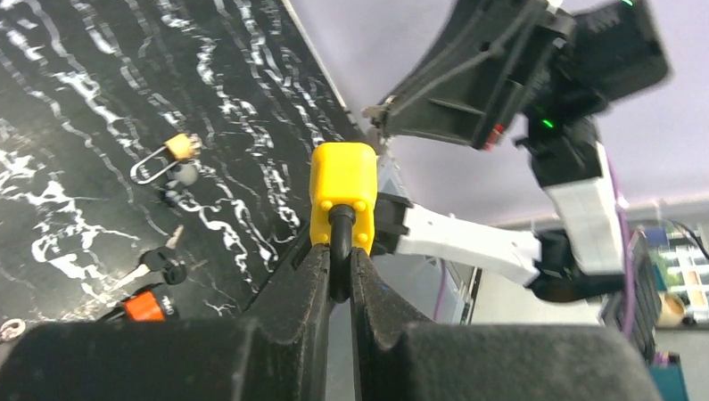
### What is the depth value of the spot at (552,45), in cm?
25.3 centimeters

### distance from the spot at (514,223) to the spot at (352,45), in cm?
50.6 centimeters

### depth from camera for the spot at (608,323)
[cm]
66.3 centimeters

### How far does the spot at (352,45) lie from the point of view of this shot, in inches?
28.9 inches

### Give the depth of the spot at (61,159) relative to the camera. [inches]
14.1 inches

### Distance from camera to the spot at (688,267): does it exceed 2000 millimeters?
Yes

